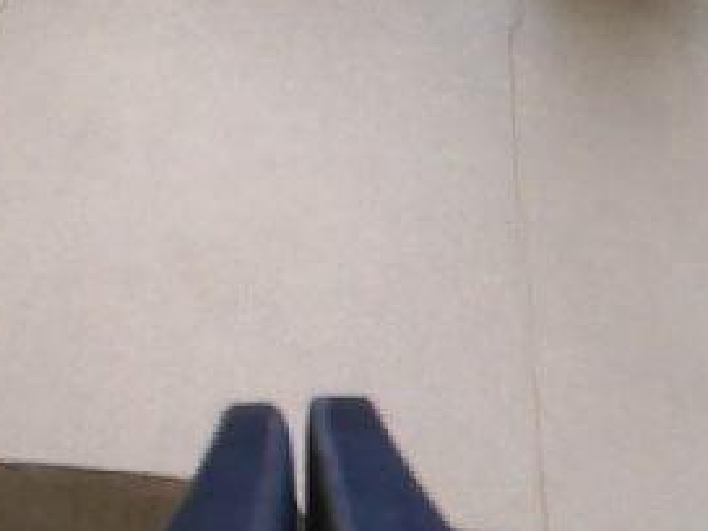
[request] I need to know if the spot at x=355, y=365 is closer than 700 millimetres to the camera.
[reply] Yes
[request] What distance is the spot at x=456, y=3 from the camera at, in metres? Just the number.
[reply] 0.370
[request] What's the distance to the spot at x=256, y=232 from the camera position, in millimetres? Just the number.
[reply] 314
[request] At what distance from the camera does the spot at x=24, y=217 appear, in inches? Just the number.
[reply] 12.2
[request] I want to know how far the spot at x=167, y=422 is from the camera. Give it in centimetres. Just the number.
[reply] 27.9
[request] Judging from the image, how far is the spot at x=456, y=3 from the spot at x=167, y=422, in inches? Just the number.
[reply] 6.3
